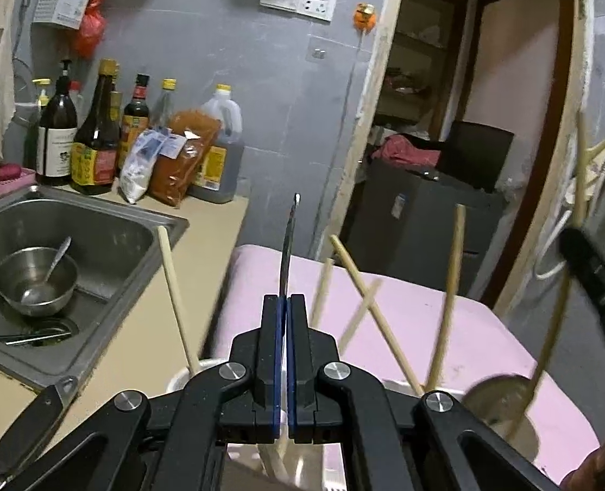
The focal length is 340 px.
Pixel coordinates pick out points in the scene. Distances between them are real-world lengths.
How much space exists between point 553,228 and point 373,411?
3.639 ft

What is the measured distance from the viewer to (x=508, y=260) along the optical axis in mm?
1041

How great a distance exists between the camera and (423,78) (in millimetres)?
1878

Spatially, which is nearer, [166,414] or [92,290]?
[166,414]

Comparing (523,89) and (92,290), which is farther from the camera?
(523,89)

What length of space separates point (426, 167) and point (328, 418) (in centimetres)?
177.2

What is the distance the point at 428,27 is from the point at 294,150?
1.77m

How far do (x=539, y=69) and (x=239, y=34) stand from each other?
132.1cm

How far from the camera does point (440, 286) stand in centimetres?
138.1

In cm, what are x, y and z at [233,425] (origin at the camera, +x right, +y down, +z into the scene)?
(-1.5, 4.2, 6.9)

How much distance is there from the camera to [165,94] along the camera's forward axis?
0.67 metres

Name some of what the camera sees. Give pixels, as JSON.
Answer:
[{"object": "thin metal utensil handle", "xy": [288, 243]}]

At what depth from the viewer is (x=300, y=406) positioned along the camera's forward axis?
74 mm

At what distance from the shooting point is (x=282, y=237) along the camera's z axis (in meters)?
0.85

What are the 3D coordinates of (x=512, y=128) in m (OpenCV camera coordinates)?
(0.997, -0.520, 1.265)

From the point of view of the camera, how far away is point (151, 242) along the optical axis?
50.3 cm

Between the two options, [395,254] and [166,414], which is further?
[395,254]

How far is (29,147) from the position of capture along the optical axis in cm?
52.0
